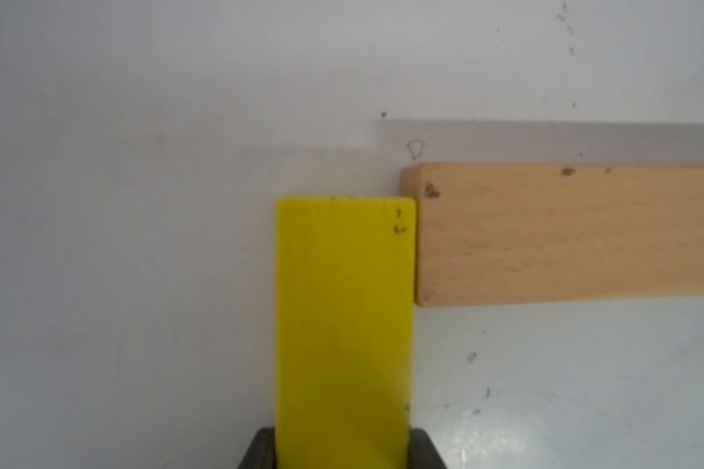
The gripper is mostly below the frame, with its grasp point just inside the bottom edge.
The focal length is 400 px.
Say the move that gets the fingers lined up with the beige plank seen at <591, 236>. right: 55 mm, up: 47 mm
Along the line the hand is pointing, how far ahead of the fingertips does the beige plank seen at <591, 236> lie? roughly 15 mm
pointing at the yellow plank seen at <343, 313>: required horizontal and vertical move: right: 0 mm, up: 38 mm
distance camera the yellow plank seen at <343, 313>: roughly 79 mm
